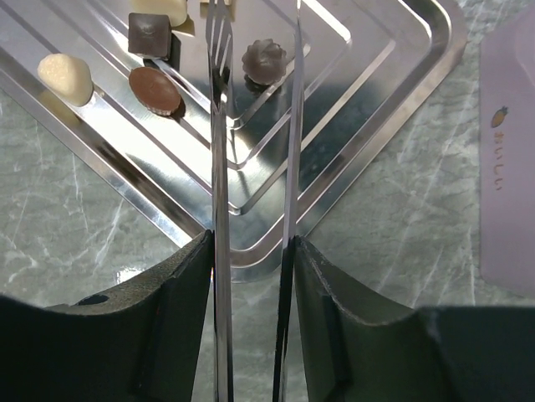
the fluted dark chocolate at x=263, y=61 aperture needed (m)	0.030
the fluted dark chocolate at x=263, y=61–the ridged tray at x=368, y=126 distance (m)	0.087
measured depth of the ridged tray at x=368, y=126 (m)	0.237
